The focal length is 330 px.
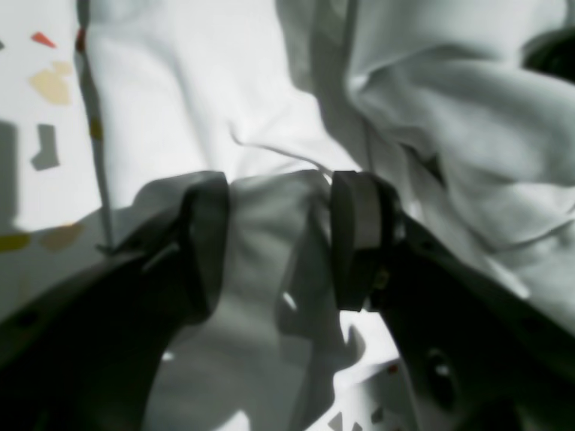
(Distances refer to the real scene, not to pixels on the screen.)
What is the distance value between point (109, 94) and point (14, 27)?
0.102 ft

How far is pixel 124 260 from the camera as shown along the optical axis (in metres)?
0.070

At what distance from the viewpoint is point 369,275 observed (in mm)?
86

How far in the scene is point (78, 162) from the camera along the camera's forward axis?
101mm

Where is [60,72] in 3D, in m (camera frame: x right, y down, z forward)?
(-0.071, -0.045, 0.101)

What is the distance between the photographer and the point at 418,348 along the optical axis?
0.076 meters

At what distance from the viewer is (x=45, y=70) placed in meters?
0.099

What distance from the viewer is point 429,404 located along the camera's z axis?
7.3cm

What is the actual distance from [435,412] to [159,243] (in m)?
0.073

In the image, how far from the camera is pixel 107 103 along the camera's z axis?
104 millimetres

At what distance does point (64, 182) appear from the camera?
0.323 ft

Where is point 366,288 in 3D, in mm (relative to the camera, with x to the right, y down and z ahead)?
(22, 20, 89)

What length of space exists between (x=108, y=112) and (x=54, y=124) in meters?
0.015

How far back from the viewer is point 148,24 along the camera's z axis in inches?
4.46

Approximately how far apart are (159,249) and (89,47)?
0.249 ft

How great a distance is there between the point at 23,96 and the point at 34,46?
0.053ft

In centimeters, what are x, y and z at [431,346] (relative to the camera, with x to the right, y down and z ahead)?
(3.2, 2.9, 7.2)

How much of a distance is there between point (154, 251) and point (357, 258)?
50mm
